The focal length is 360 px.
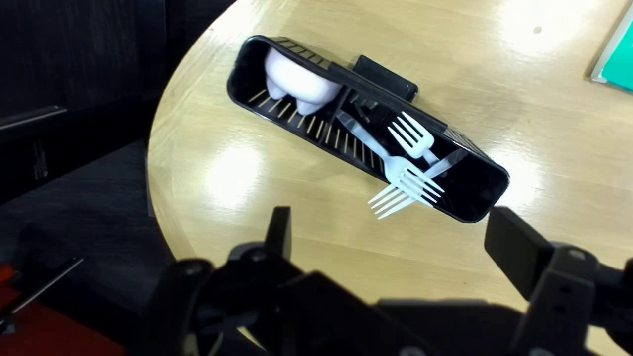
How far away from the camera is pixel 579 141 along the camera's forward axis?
0.411 metres

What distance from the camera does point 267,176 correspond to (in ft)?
1.480

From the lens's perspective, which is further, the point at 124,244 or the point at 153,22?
the point at 124,244

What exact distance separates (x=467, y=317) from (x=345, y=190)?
36.0 cm

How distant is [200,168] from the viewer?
45.4cm

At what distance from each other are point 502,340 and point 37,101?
4.203 ft

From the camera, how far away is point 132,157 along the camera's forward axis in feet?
3.532

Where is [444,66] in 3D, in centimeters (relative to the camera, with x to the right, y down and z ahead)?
(13.5, -12.3, 39.3)

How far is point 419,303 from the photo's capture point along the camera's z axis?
0.097 meters

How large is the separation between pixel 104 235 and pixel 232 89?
3.549ft

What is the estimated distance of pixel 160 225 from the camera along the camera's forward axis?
483mm

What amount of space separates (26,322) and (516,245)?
51.14 inches

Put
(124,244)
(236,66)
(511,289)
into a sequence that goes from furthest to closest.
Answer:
(124,244) → (511,289) → (236,66)

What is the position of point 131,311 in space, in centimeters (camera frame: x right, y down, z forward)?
(-64.4, 45.1, 124.1)

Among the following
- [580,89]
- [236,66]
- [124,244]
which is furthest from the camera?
[124,244]

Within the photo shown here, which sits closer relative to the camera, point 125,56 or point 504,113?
point 504,113

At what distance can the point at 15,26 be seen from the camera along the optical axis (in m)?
0.954

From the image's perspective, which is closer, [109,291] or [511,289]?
[511,289]

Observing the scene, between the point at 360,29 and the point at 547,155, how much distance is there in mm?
258

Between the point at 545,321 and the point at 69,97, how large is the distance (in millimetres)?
1215

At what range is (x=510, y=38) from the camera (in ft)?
1.248

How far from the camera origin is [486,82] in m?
0.396

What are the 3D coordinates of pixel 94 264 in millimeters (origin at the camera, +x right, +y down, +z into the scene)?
(-744, 280, 1197)
